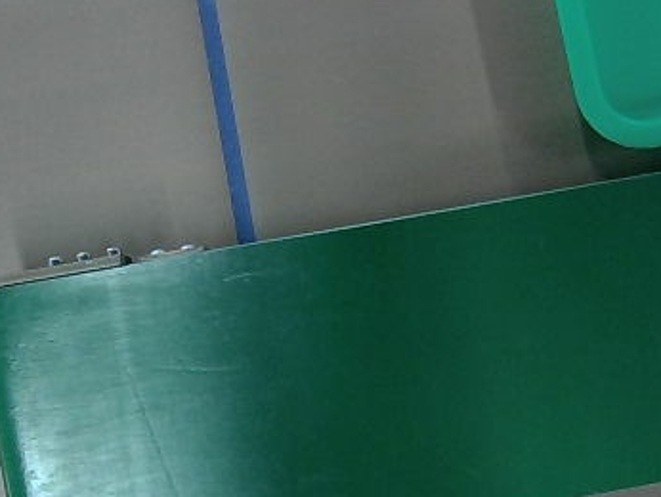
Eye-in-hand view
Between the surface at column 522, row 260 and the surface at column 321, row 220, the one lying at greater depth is the surface at column 321, row 220.
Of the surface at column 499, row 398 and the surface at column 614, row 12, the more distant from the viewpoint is the surface at column 614, row 12.
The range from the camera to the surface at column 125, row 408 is 0.415 m.
